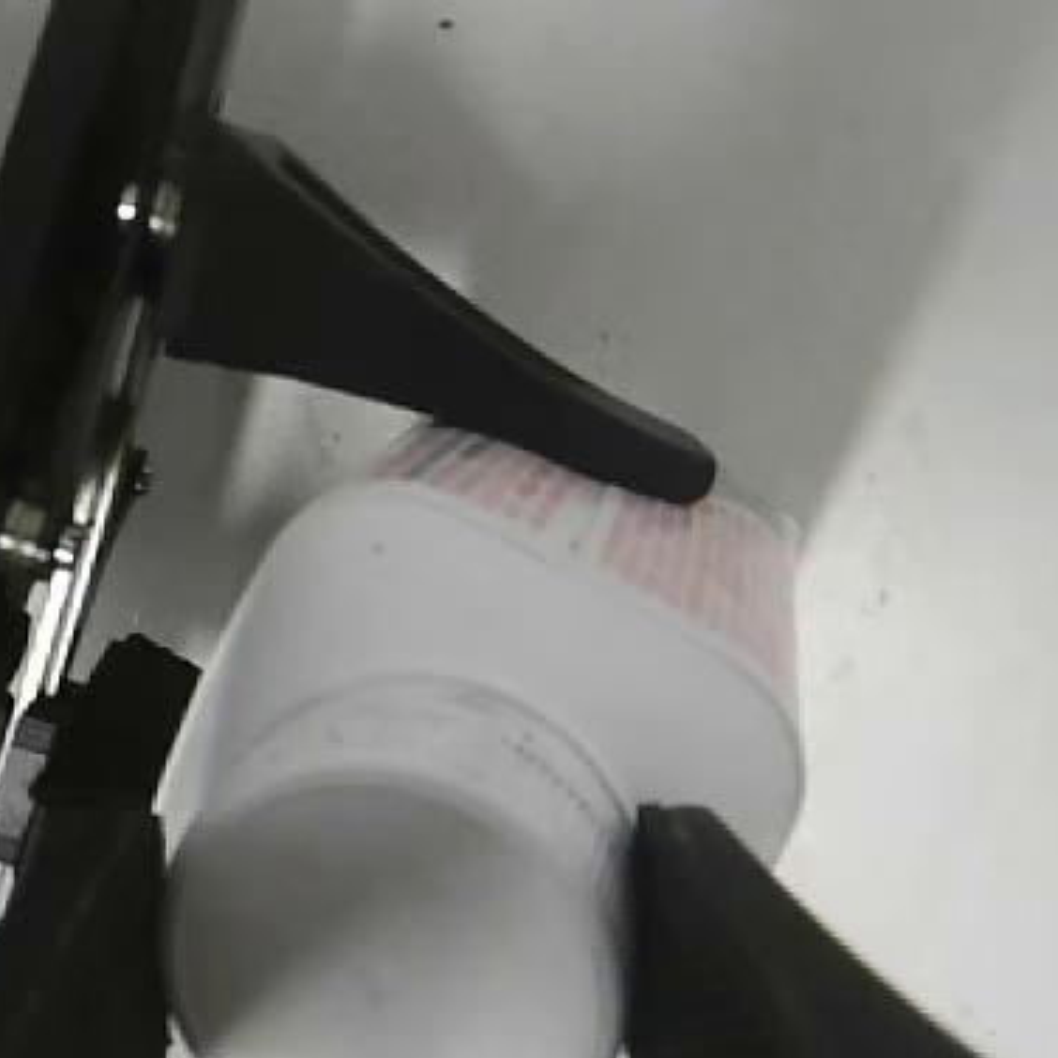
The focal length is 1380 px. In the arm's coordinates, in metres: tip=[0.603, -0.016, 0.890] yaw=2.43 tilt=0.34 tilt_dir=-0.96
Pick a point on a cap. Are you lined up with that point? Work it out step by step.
Cap: at (386, 980)
Going straight down, the gripper lands at: (404, 913)
Gap right in the picture ≈ 0.005 m
Gap up in the picture ≈ 0.005 m, ignoring height (the point only appears below the landing spot because of the viewpoint)
Picture right, in the arm's axes = (cos(yaw), sin(yaw)) = (cos(2.43), sin(2.43)) = (-0.757, 0.653)
Picture up, in the arm's axes = (-sin(yaw), cos(yaw)) = (-0.653, -0.757)
Move = gap right × picture right + gap up × picture up = 0.005 × (-0.757, 0.653) + 0.005 × (-0.653, -0.757) = (-0.007, -0.001) m
Goal = tip + move = (0.603, -0.016) + (-0.007, -0.001) = (0.596, -0.017) m
Distance to move = √((-0.007)² + (-0.001)²) = 0.007 m
Lined up (within 0.02 m)? 0.007 < 0.02, so yes
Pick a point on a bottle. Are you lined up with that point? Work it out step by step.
Bottle: at (637, 634)
Going straight down, the gripper lands at: (404, 913)
Gap right in the picture ≈ 0.017 m
Gap up in the picture ≈ 0.023 m
Picture right, in the arm's axes = (cos(yaw), sin(yaw)) = (cos(2.43), sin(2.43)) = (-0.757, 0.653)
Picture up, in the arm's axes = (-sin(yaw), cos(yaw)) = (-0.653, -0.757)
Move = gap right × picture right + gap up × picture up = 0.017 × (-0.757, 0.653) + 0.023 × (-0.653, -0.757) = (-0.028, -0.006) m
Goal = tip + move = (0.603, -0.016) + (-0.028, -0.006) = (0.575, -0.022) m
Distance to move = √((-0.028)² + (-0.006)²) = 0.029 m
Lined up (within 0.02 m)? 0.029 ≥ 0.02, so no
